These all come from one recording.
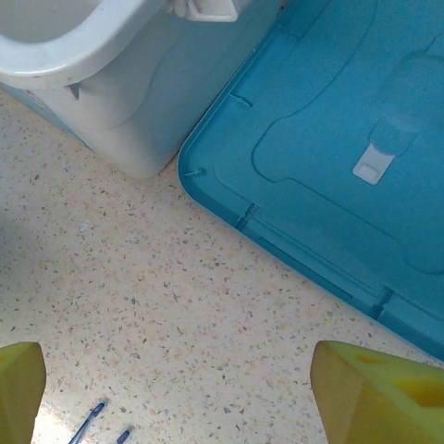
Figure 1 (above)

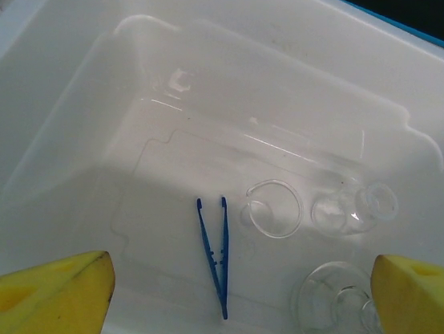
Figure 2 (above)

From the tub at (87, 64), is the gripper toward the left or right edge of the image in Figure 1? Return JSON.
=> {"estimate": "right"}
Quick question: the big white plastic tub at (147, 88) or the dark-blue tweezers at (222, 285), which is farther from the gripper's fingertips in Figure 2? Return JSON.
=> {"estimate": "big white plastic tub"}
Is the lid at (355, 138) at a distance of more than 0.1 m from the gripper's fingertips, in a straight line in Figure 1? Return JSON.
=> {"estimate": true}
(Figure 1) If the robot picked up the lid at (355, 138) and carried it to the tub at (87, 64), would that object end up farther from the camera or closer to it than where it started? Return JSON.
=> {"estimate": "closer"}
